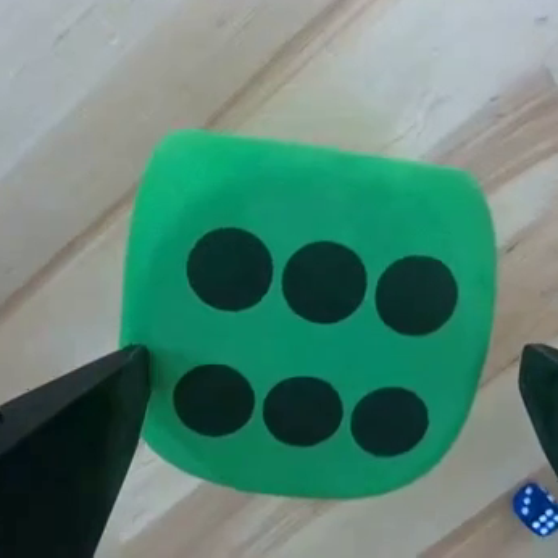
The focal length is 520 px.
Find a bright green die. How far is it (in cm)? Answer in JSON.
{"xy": [312, 318], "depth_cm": 10.3}
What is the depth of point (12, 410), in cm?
7.5
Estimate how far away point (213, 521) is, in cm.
21.3
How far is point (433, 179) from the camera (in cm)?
10.2
